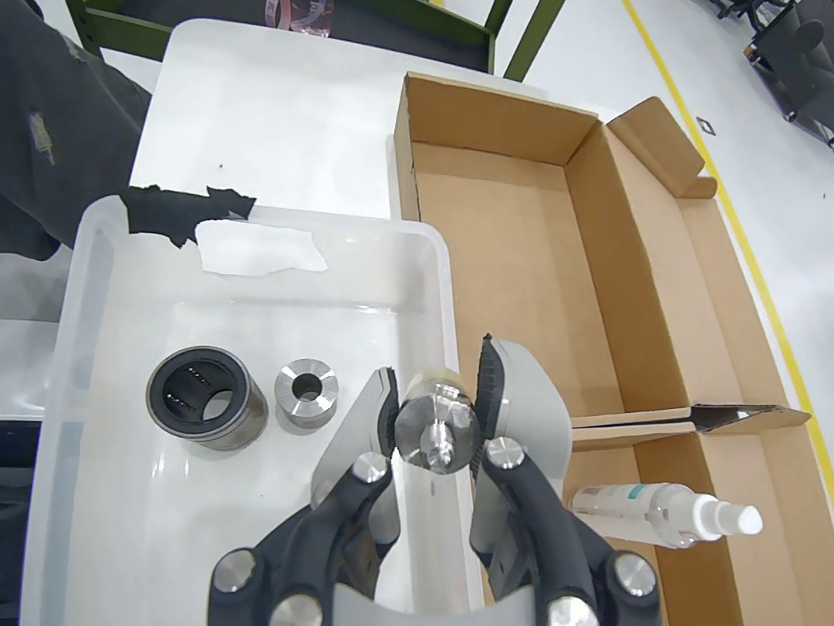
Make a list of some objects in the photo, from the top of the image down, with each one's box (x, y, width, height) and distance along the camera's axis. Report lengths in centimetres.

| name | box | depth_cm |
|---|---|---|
| silver metal ring | [275, 358, 64, 71] | 24.9 |
| clear spray bottle | [570, 482, 193, 66] | 22.3 |

